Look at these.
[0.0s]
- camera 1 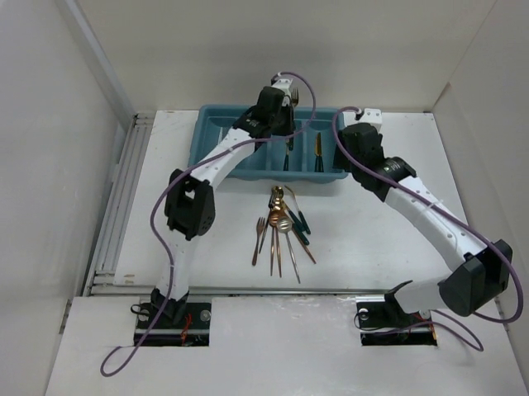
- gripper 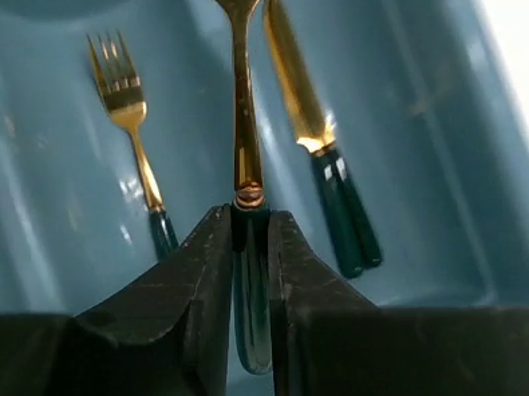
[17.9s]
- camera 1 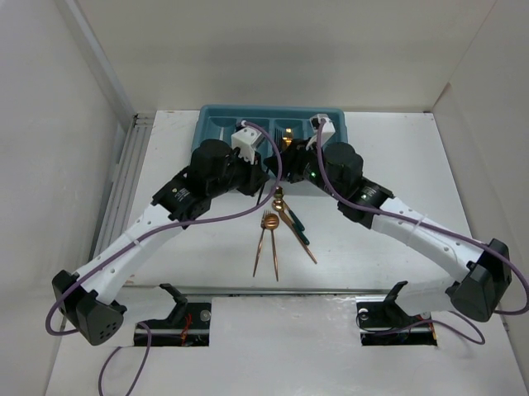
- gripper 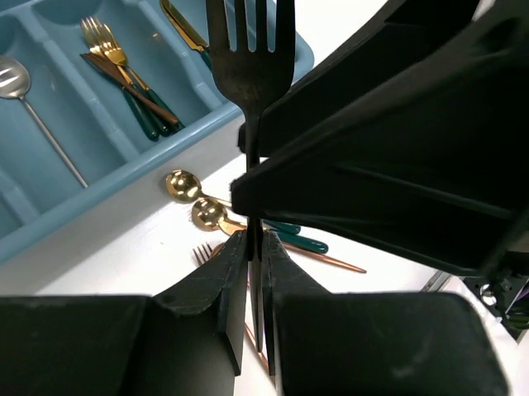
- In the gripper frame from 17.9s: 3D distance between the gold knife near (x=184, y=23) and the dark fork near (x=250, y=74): 18 inches.
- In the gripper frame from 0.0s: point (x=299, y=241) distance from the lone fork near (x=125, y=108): 8 inches.
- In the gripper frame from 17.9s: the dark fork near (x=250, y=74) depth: 4 inches.
